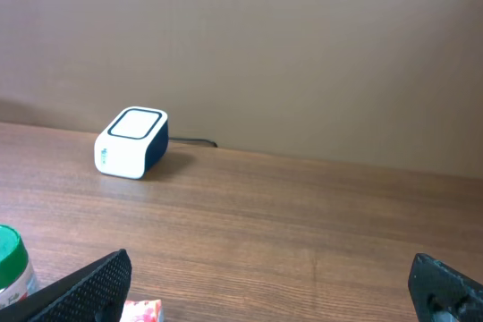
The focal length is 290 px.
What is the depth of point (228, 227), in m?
0.400
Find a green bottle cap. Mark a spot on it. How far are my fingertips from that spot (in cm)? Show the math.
Where the fingertips would meet: at (269, 266), depth ~ 9.5 cm
Green bottle cap: at (7, 255), depth ~ 21.3 cm
Forward = object depth - fingertip depth = 21.3 - 9.5 = 11.8 cm
Right of the fingertips ~ -19.4 cm
Down from the fingertips ~ 3.6 cm
Distance = sqrt(forward**2 + right**2 + down**2) = sqrt(11.8**2 + (-19.4)**2 + 3.6**2) = 23.0 cm
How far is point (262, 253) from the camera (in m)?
0.361
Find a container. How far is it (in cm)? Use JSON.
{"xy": [11, 277], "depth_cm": 21.5}
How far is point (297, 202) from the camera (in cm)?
47.6
